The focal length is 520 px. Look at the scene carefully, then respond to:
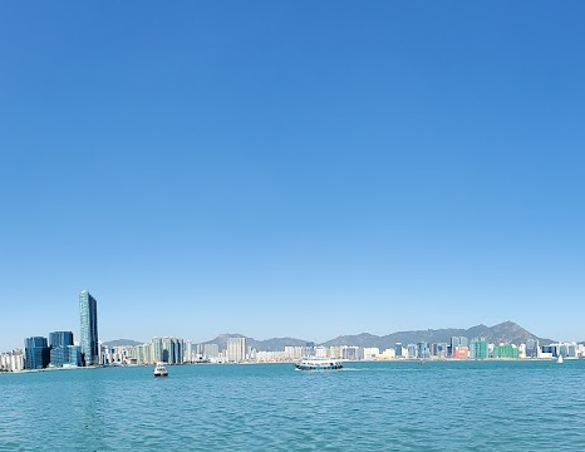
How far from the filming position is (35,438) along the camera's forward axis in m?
31.4

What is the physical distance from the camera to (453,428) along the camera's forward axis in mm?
30151

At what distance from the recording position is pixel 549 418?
1332 inches

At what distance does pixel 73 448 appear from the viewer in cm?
2686

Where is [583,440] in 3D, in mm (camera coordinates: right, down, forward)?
(14653, 11168, 25285)

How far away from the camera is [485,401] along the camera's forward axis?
4826 cm

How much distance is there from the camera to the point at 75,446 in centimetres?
2770

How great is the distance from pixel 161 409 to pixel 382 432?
26.4 meters

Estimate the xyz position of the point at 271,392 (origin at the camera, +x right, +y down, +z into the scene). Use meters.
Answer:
(-2.98, 24.01, 68.93)

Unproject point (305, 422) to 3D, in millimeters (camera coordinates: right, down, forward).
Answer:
(886, 14293, 34693)

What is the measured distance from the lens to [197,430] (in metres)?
32.1

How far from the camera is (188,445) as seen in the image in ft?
86.2

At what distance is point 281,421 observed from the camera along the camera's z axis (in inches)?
1408

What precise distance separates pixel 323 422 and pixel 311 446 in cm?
1018
